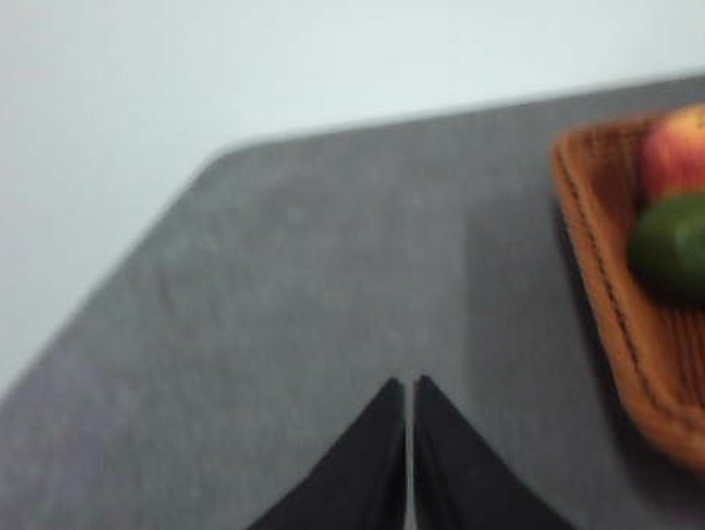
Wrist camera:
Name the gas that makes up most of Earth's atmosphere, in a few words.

Nitrogen

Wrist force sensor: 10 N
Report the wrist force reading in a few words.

10 N

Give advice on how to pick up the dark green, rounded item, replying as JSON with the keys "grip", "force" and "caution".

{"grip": "around its widest part", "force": "gentle", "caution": "avoid knocking the item beside it"}

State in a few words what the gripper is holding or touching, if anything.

Nothing, it's empty

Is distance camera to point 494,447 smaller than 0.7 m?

Yes.

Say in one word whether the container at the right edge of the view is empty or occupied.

Occupied

